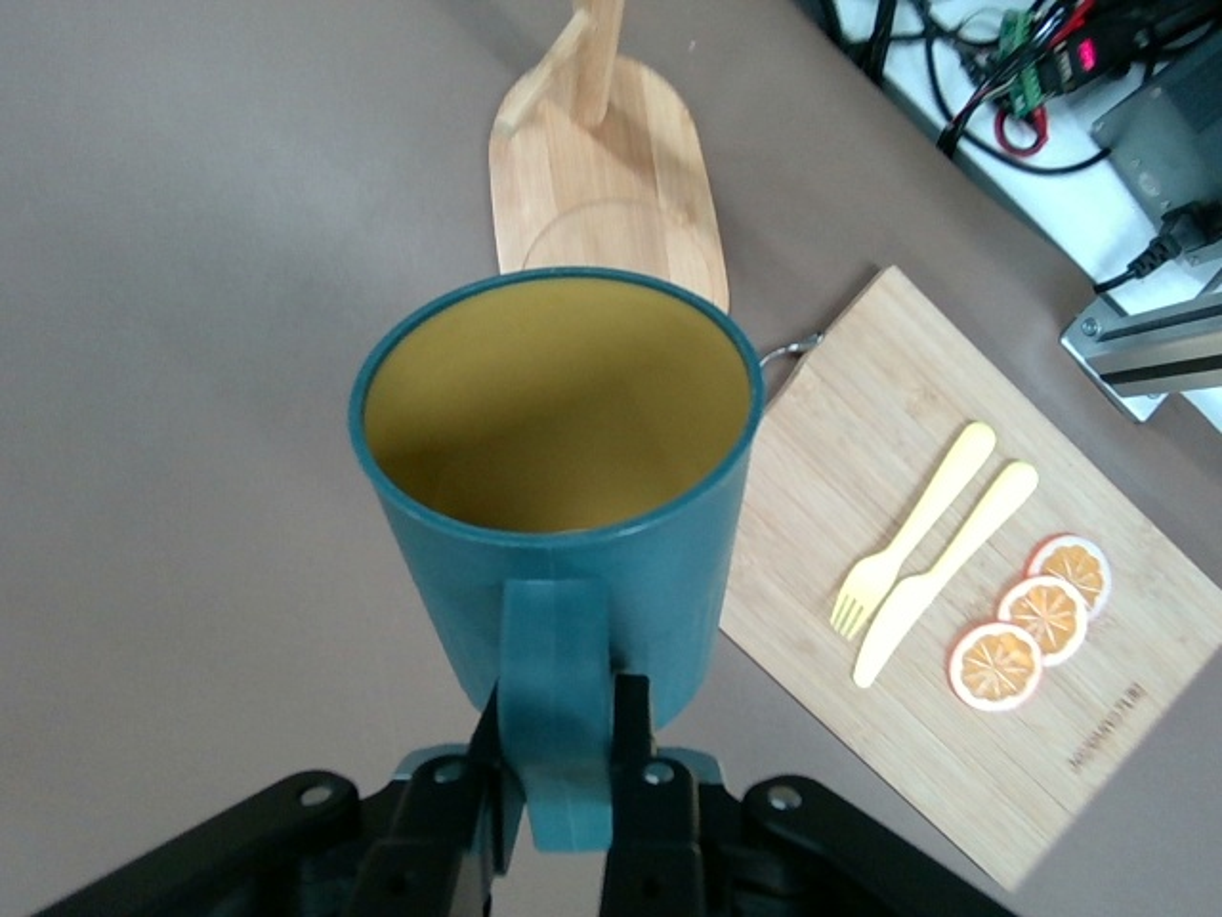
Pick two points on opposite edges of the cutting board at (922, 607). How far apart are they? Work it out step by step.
Real span ≈ 23.8 cm
Edges: (820, 718), (1073, 445)
Span in the image = √((1073 − 820)² + (718 − 445)²) = 372 px
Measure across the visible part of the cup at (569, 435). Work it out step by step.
Real span ≈ 10.7 cm
Edges: (499, 277), (688, 701)
Span in the image = √((688 − 499)² + (701 − 277)²) = 464 px
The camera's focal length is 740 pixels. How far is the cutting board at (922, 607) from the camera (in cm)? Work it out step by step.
Depth = focal length × real span / span in the image = 740 × 23.8 / 372 = 47.3 cm
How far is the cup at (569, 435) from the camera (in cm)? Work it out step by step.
Depth = focal length × real span / span in the image = 740 × 10.7 / 464 = 17.1 cm
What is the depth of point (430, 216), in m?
0.45
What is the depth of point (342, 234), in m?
0.45
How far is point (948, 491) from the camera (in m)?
0.46
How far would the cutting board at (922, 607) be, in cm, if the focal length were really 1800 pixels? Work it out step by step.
Depth = focal length × real span / span in the image = 1800 × 23.8 / 372 = 115.2 cm
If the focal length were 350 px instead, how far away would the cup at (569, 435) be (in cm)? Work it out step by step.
Depth = focal length × real span / span in the image = 350 × 10.7 / 464 = 8.1 cm
